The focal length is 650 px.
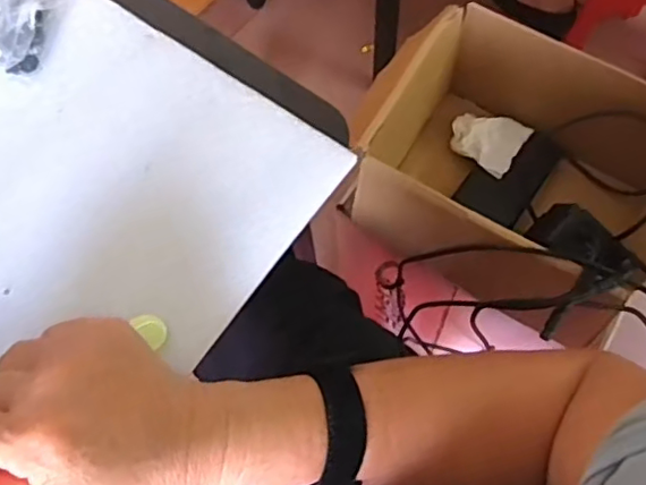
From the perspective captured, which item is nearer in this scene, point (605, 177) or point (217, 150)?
point (217, 150)

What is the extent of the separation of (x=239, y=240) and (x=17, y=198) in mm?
137

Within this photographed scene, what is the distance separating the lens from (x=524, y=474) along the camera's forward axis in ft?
1.225

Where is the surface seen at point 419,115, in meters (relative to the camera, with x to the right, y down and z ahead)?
(0.111, -0.146, 0.741)

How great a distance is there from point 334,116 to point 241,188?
0.078 m

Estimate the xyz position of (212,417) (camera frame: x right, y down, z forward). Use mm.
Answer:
(-54, 86, 327)

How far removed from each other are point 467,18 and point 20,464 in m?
0.582

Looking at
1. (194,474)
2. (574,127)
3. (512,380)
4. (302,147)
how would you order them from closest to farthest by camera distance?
(194,474), (512,380), (302,147), (574,127)

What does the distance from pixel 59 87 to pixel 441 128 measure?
0.466 meters

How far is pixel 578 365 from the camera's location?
1.224 ft

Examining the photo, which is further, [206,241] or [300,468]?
[206,241]

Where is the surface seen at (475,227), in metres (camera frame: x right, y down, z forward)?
(0.134, -0.013, 0.567)

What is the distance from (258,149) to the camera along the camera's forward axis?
0.411m

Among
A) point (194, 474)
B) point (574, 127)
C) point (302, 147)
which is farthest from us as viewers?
point (574, 127)

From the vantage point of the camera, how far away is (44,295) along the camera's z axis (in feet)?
1.249

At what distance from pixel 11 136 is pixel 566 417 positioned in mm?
374

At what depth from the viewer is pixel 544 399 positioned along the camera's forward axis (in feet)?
1.205

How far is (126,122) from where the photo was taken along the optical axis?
42.2 centimetres

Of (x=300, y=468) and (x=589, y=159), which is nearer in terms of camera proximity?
(x=300, y=468)

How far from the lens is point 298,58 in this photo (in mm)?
1332

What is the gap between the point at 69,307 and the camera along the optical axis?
37.8 centimetres

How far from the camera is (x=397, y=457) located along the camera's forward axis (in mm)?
350

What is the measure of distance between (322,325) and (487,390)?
23.5 centimetres
